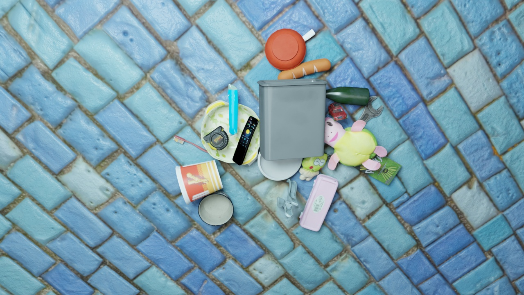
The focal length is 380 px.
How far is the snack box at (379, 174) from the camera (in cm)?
125.3
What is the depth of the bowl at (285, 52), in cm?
109.6
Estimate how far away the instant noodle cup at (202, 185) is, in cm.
118.0
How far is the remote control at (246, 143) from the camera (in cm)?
113.0
